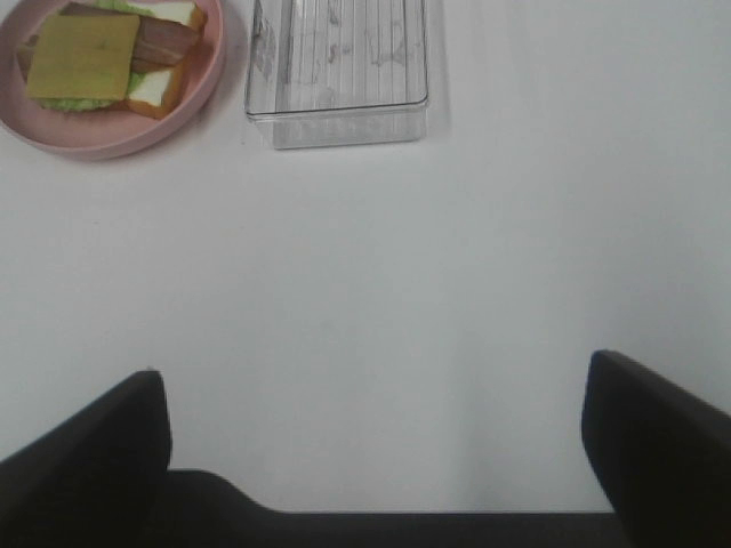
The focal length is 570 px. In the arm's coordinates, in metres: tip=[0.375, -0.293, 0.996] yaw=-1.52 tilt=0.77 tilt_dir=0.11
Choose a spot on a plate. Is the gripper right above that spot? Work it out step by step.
Plate: at (80, 136)
Spot straight below the gripper: (379, 463)
Offset right in the image: about -0.234 m
Offset up in the image: about 0.247 m
Image right, in the arm's axes = (cos(yaw), sin(yaw)) = (cos(-1.52), sin(-1.52)) = (0.051, -0.999)
Image up, in the arm's axes = (-sin(yaw), cos(yaw)) = (0.999, 0.051)
Move = offset right * image right + offset up * image up = -0.234 * (0.051, -0.999) + 0.247 * (0.999, 0.051) = (0.235, 0.246) m
New position = tip + move = (0.375, -0.293) + (0.235, 0.246) = (0.610, -0.047) m
Length of the move = sqrt(0.235^2 + 0.246^2) = 0.340 m
Lined up (within 0.02 m)? 0.340 >= 0.02, so no
